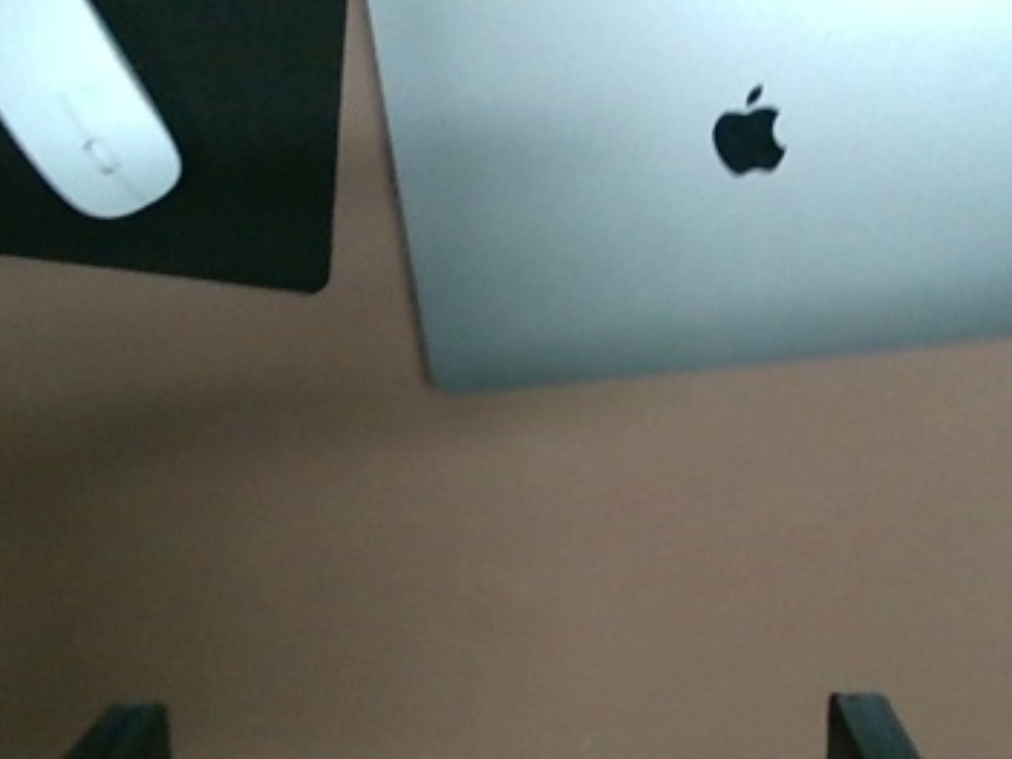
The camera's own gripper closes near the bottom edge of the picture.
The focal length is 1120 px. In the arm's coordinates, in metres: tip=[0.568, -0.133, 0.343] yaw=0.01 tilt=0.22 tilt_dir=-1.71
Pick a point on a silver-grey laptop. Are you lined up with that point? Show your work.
Silver-grey laptop: pixel (771, 113)
Where the gripper would land: (576, 210)
Gap right in the image ≈ 0.084 m
Gap up in the image ≈ 0.040 m
Image right, in the arm's axes = (cos(yaw), sin(yaw)) = (cos(0.01), sin(0.01)) = (1.000, 0.010)
Image up, in the arm's axes = (-sin(yaw), cos(yaw)) = (-0.010, 1.000)
Move = gap right × image right + gap up × image up = 0.084 × (1.000, 0.010) + 0.040 × (-0.010, 1.000) = (0.084, 0.041) m
Goal = tip + move = (0.568, -0.133) + (0.084, 0.041) = (0.652, -0.092) m
Distance to move = √(0.084² + 0.041²) = 0.093 m
Lined up (within 0.02 m)? 0.093 ≥ 0.02, so no
